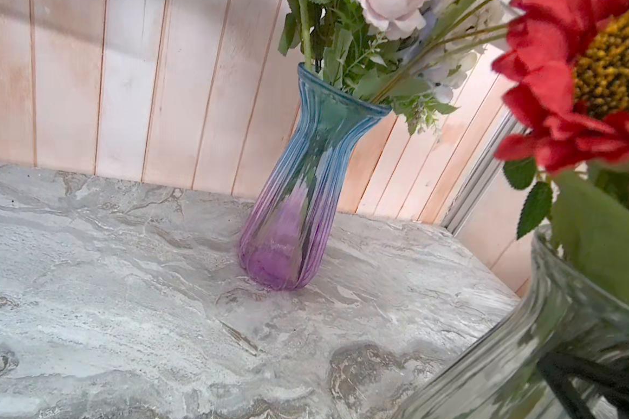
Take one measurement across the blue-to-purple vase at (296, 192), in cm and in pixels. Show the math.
Physical size ~ 21.4 cm
Edge pixels: (256, 281), (342, 92)
Apparent size = sqrt((342 - 256)**2 + (281 - 92)**2) = 208 px
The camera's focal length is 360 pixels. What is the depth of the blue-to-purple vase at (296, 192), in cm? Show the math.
Distance = focal length * physical size / apparent size = 360 * 21.4 / 208 = 37.0 cm
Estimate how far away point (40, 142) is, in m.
0.47
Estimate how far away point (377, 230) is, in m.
0.67
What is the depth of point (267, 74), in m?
0.53
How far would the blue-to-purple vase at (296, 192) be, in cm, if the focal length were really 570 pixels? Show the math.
Distance = focal length * physical size / apparent size = 570 * 21.4 / 208 = 58.6 cm
